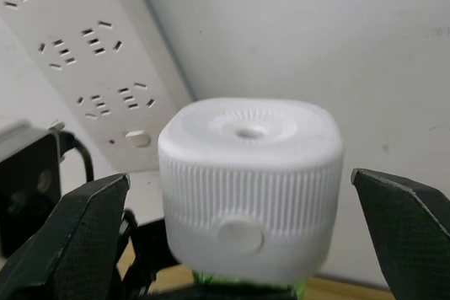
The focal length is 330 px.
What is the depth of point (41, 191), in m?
0.13
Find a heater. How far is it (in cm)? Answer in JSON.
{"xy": [251, 186], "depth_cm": 8.8}
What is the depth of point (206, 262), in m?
0.10
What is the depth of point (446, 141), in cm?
18.8
